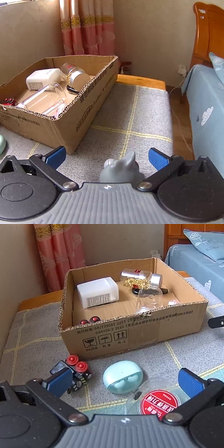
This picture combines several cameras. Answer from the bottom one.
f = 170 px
Question: the white container located at (97,292) broader than 2.4 inches
Answer yes or no.
Answer: Yes

Question: What depth would a depth sensor at the camera report for the cardboard box located at (138,323), in inches? A rough figure will do.
Answer: 10 inches

Question: Distance from the cardboard box located at (138,323) to the pink curtain located at (56,237), in inches? A rough figure will do.
Answer: 22 inches

Question: which is deeper the white container located at (97,292) or the mint earbud case located at (123,377)
Answer: The white container

